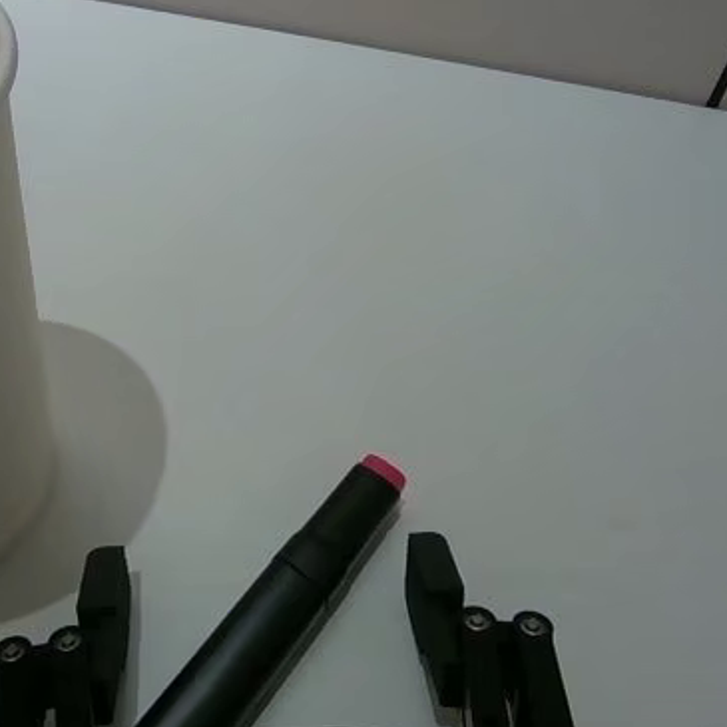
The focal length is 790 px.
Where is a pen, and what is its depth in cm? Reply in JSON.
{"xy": [230, 678], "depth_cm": 18.3}
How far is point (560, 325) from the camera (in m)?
0.256
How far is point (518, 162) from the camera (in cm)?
29.5
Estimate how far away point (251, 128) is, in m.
0.311
